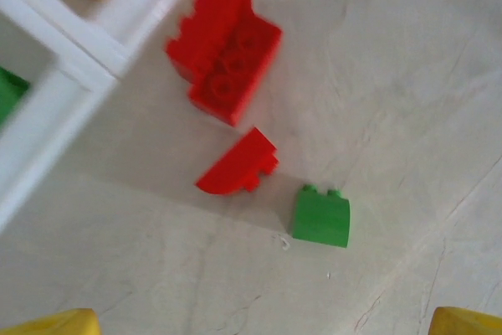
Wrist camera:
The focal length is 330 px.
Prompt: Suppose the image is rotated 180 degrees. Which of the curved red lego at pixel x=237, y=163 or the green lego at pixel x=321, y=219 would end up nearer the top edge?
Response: the green lego

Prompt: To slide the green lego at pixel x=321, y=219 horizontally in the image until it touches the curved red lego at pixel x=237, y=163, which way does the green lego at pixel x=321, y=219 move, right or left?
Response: left

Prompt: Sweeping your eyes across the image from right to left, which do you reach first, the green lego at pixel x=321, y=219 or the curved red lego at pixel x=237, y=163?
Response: the green lego

